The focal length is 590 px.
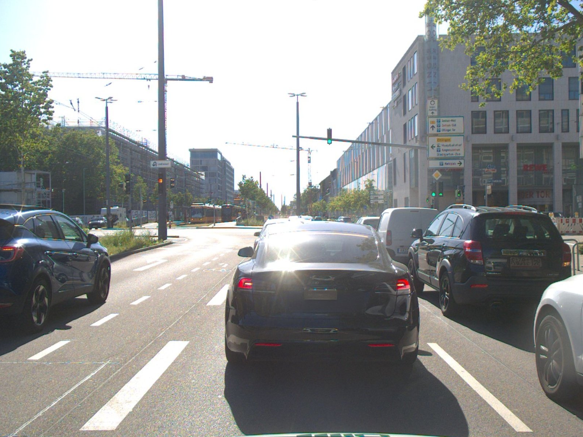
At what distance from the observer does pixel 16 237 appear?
296 inches

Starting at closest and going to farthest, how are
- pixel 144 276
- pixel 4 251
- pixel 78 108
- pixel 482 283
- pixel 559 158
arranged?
1. pixel 4 251
2. pixel 482 283
3. pixel 144 276
4. pixel 78 108
5. pixel 559 158

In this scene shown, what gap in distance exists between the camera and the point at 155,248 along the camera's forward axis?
25.4 metres

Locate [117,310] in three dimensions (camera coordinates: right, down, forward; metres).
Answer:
(-2.80, 1.41, 9.57)

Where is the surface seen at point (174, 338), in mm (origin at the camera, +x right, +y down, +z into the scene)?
(-1443, 1418, 7338)

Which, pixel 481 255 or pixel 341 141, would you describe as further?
pixel 341 141

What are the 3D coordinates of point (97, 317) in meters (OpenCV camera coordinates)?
(-2.92, 1.42, 8.96)

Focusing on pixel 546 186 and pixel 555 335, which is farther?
pixel 546 186

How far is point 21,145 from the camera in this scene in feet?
58.6

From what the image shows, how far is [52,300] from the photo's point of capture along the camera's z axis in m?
8.09

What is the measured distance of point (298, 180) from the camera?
2696 inches

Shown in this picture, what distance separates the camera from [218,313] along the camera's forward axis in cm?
934

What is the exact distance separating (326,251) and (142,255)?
48.8 feet

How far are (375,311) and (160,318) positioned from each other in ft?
15.0

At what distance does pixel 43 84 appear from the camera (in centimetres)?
1784

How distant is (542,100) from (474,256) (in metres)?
64.9

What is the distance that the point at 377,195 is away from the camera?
79063mm

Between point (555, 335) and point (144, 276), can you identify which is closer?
point (555, 335)

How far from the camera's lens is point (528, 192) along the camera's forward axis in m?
72.3

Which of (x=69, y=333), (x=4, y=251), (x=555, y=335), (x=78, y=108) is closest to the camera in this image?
(x=555, y=335)

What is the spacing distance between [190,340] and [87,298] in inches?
132

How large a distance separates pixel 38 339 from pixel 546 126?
68.2 m

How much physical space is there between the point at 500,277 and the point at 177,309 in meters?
5.07
